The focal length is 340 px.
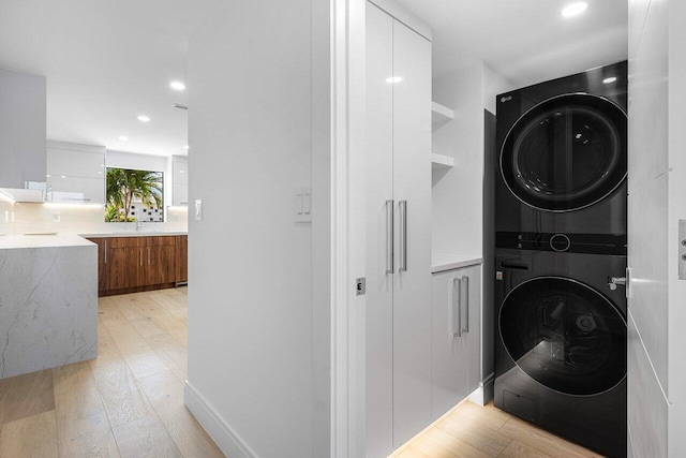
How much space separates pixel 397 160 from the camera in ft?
5.34

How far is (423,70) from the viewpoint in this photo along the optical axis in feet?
5.84

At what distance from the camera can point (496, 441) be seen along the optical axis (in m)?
1.80

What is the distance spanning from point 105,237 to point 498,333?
5.22m

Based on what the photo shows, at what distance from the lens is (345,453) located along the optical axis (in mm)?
1100

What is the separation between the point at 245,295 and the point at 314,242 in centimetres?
56

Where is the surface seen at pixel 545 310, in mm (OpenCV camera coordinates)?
(1105, 445, 1876)

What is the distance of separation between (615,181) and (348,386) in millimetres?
1575

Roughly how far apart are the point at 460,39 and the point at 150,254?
5.21 metres

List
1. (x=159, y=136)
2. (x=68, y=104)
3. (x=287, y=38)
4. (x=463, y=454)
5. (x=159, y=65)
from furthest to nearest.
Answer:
(x=159, y=136) > (x=68, y=104) > (x=159, y=65) > (x=463, y=454) > (x=287, y=38)

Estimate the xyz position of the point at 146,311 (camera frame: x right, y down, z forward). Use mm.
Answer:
(-2378, 998, 4148)

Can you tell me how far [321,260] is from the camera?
3.59 feet

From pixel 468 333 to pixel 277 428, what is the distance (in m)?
1.28

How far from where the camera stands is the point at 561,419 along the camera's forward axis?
1.80 meters

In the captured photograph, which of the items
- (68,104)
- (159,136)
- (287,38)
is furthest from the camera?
(159,136)

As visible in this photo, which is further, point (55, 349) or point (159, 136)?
point (159, 136)

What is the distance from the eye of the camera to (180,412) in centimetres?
200

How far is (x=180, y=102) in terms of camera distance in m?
3.31

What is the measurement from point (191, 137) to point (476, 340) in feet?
7.00

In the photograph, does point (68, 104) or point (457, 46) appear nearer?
point (457, 46)

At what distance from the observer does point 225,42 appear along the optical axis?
165cm

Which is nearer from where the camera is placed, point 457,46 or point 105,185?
point 457,46

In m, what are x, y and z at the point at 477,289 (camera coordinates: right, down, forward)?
(0.85, 0.38, 2.16)
